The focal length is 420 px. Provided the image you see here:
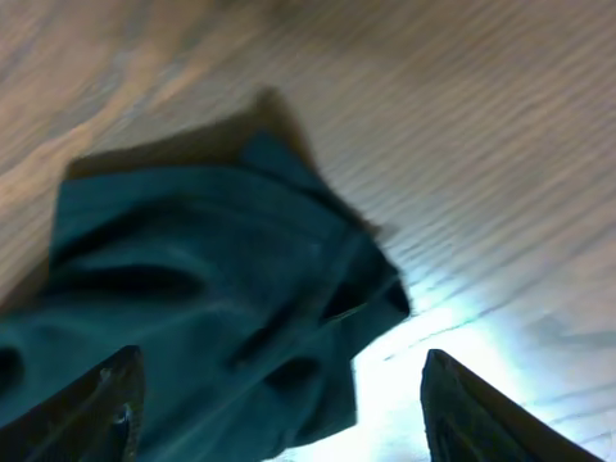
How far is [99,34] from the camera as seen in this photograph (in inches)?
6.66

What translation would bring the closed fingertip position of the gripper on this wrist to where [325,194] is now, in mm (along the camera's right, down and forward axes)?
(13, -51, 94)

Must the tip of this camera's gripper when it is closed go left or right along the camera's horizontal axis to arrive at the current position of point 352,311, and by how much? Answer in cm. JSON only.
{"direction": "right", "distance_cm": 2.7}

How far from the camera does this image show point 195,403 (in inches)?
8.37

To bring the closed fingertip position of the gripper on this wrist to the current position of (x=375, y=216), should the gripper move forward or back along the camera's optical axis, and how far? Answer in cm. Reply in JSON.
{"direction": "forward", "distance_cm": 9.7}

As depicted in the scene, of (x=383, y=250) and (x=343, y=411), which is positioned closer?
(x=383, y=250)

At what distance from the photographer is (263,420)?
219mm

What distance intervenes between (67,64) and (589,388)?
0.960 ft

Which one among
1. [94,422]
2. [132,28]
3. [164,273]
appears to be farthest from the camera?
[164,273]

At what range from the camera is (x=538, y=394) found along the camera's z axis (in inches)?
8.65

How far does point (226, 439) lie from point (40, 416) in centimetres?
18.5

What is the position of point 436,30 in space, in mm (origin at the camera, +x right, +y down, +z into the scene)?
(51, -80, 167)

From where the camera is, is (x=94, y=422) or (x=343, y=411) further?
(x=343, y=411)

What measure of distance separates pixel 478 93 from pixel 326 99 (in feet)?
0.204

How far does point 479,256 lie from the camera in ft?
0.645

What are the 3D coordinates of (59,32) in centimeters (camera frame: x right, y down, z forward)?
(-10.6, -8.4, 16.9)

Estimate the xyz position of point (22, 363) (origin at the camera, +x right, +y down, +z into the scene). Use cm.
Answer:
(-14.7, 6.9, 20.5)

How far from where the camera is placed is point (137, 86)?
0.576 ft

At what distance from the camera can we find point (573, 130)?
178 mm

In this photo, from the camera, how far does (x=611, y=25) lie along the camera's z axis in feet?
0.544

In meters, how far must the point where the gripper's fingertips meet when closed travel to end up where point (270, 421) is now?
0.141

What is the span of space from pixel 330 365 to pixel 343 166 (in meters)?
0.102

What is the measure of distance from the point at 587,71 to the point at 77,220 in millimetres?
230

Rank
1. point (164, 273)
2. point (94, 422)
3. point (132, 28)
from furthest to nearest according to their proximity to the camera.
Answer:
point (164, 273), point (132, 28), point (94, 422)

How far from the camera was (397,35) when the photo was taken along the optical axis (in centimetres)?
16.8

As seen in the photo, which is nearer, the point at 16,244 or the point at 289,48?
the point at 289,48

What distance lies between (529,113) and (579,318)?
4.03 inches
